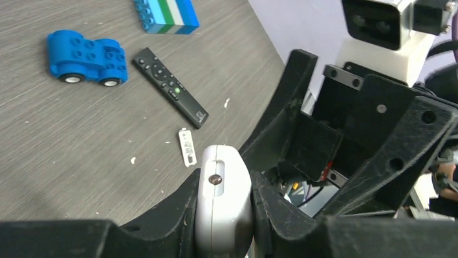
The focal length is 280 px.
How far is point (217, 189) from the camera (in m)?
0.102
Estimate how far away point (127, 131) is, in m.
0.395
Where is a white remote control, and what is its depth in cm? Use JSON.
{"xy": [223, 205], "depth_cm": 9.7}
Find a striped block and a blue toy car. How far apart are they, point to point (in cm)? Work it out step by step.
Striped block: at (166, 9), depth: about 45.8 cm
Blue toy car: at (86, 59), depth: about 33.9 cm
Gap in the image plane: about 13.5 cm
Depth gap = 45.8 - 33.9 = 11.9 cm
Total distance = sqrt(gap in the image plane^2 + depth gap^2) = sqrt(13.5^2 + 11.9^2) = 18.0 cm
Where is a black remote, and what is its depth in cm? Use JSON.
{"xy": [170, 87], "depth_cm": 45.1}
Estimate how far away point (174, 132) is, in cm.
45.3
